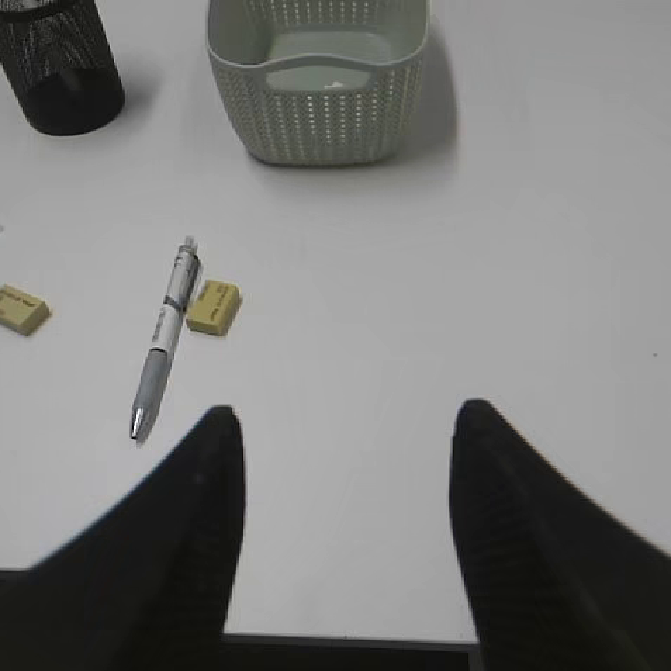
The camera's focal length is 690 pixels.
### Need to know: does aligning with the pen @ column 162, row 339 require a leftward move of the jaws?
Yes

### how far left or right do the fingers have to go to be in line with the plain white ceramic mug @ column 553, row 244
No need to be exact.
I can't see the plain white ceramic mug here.

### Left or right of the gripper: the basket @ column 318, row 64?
Left

